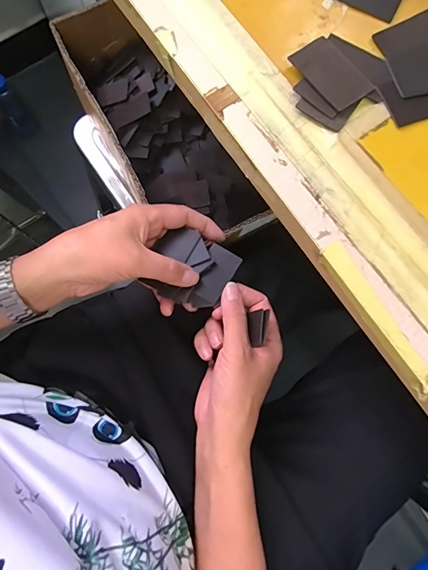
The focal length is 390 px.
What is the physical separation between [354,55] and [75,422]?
0.347 metres

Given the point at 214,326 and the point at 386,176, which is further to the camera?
the point at 214,326

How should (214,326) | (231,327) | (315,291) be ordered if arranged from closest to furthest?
(231,327)
(214,326)
(315,291)

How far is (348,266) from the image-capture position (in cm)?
25.4

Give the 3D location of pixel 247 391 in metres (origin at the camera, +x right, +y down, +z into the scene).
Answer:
(0.028, 0.090, 0.341)

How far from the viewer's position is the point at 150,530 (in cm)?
28.1

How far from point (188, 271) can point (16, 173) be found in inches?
36.09

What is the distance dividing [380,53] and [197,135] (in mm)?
313

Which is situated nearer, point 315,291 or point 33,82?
point 315,291

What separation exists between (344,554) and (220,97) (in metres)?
0.421

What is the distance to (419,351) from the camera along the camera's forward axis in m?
0.249

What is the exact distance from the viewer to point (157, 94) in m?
0.513

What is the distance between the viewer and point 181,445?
15.08 inches

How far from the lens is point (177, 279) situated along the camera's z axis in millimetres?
365

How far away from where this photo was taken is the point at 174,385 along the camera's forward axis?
39.4cm

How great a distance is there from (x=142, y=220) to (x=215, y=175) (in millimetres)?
220

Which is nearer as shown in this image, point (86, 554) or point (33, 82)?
point (86, 554)

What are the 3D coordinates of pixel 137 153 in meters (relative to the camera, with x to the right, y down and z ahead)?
(-0.108, -0.185, 0.525)

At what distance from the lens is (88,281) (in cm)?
33.7

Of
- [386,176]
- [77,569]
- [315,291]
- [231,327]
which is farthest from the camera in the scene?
[315,291]

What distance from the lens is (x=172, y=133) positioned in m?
0.534

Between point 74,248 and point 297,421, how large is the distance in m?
0.301

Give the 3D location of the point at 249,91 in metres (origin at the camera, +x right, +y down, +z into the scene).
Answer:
(0.025, -0.140, 0.268)
